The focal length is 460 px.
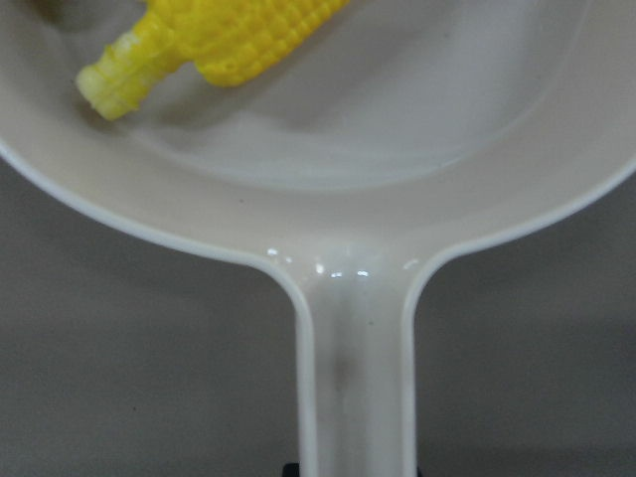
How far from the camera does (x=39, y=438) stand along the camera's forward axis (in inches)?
7.36

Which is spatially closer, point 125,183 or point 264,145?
point 125,183

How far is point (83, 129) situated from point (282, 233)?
0.245 ft

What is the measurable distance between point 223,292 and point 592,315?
0.157m

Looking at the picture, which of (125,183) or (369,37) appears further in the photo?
(369,37)

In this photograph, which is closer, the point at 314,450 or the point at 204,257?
the point at 314,450

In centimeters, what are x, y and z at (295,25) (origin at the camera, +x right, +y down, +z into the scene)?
(-0.7, -7.1, 15.1)

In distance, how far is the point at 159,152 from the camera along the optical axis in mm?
169

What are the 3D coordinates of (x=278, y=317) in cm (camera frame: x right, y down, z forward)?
(-1.6, 3.1, 18.6)

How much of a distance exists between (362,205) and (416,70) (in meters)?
0.059

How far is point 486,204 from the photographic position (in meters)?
0.153

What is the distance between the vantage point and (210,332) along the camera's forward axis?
18.4 centimetres

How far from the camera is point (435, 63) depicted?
0.182 metres

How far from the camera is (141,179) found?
152mm

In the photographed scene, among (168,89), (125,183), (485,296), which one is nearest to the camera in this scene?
(125,183)

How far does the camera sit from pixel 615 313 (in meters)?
0.200

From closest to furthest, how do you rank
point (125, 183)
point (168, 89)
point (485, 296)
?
1. point (125, 183)
2. point (168, 89)
3. point (485, 296)

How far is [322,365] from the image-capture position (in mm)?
141

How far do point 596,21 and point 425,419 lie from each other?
0.173m

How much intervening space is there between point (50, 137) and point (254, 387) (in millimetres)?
118

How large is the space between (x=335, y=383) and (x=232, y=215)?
6.4 cm

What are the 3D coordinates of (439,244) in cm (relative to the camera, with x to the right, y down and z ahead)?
(3.5, 0.1, 13.5)

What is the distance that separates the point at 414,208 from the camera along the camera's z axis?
0.167 metres
